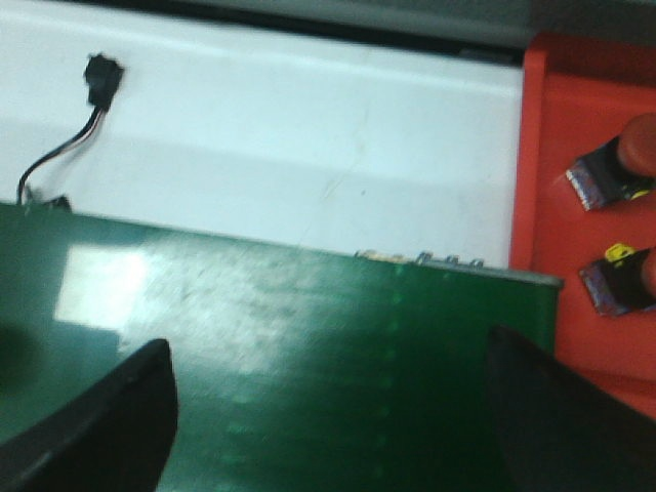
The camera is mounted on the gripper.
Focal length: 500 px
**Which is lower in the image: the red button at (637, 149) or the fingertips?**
The fingertips.

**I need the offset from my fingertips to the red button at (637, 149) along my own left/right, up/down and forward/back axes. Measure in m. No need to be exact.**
0.17 m right, 0.02 m up, 0.18 m forward.

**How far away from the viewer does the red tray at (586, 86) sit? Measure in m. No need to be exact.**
Approximately 0.37 m.

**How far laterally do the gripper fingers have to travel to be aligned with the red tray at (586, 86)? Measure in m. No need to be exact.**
0.18 m right.

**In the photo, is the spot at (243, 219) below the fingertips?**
No.

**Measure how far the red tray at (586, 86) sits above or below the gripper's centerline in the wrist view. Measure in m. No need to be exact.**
0.04 m up.

